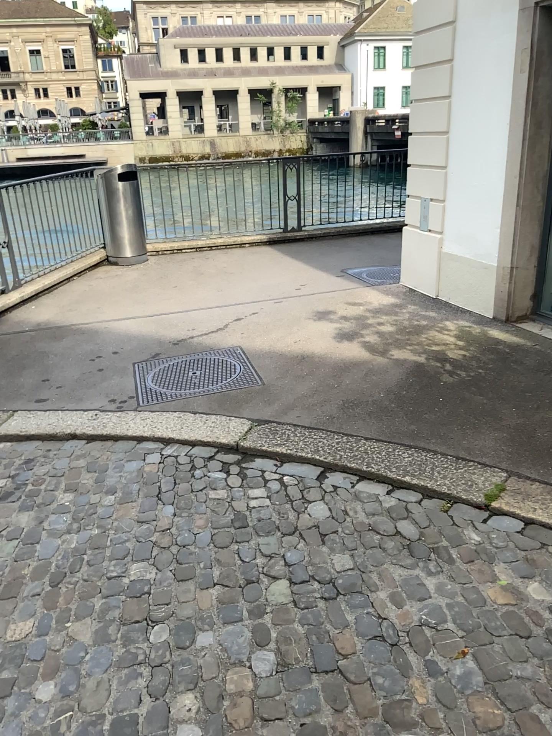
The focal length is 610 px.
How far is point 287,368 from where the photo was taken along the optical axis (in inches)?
168

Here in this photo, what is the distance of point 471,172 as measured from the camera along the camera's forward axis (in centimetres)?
495

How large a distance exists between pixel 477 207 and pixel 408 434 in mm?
2438

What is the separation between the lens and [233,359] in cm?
450

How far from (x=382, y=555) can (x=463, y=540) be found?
33cm

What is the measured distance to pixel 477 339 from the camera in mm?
4539

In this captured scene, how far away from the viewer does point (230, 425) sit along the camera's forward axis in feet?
11.7

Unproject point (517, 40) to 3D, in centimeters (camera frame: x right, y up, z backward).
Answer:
(165, 217, -417)

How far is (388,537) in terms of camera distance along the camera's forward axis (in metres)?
2.52

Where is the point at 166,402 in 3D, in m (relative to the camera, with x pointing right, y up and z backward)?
(-0.69, -0.27, -3.93)

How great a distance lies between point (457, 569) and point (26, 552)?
174 cm

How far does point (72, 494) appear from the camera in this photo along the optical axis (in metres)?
3.02

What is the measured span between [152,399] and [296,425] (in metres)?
1.05

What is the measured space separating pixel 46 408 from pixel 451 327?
3051mm

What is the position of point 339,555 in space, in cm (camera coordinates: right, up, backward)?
(25, -77, -243)

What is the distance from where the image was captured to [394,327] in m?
4.94

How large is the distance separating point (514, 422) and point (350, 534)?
1291 mm

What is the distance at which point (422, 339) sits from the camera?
15.2 ft
